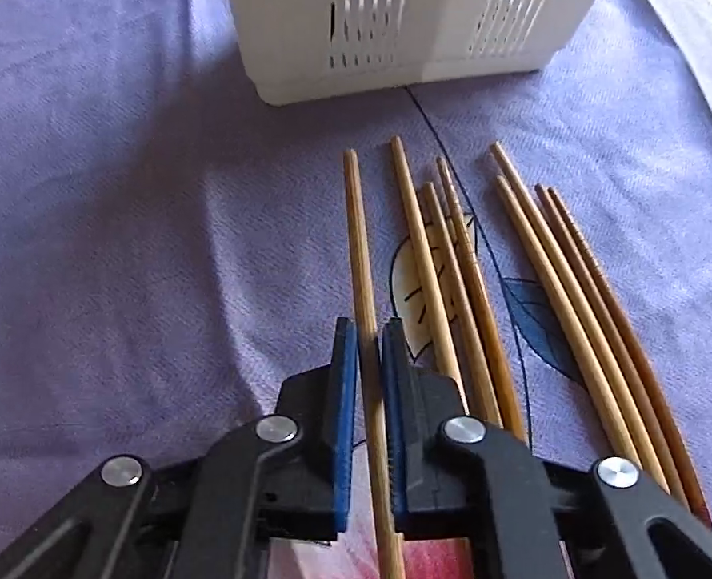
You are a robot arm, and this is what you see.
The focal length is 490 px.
### Estimate the camera's range to point column 322, row 247. In metres, please. Just the number.
0.17

### Point column 656, row 88 is how far from the camera? In metres, please. Just the number.
0.19

### Say how far point column 488, row 319 is from point column 656, row 88. In metres, please. Just the number.
0.15

### What depth would a depth sensor at the camera report for point column 516, row 491? In metres, please. Just the number.
0.07

### Range to point column 550, row 137? In metres, please. Just the number.
0.18

### Work out how far point column 386, row 201 is from the camera's viewpoint. In metres, please. Just the number.
0.17

